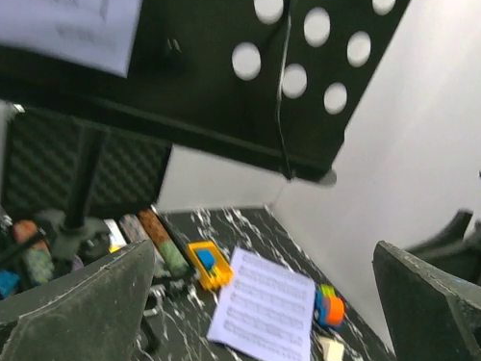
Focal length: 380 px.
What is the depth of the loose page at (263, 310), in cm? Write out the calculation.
Physical size ≈ 21.1 cm
Endpoints: (221, 292), (311, 331)
Size in the image = √((311 - 221)² + (331 - 292)²) = 98 px
Distance = focal length × physical size / size in the image = 380 × 21.1 / 98 = 81.8 cm
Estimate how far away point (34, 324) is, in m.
0.074
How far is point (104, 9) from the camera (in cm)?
22.7
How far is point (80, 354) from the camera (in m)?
0.092
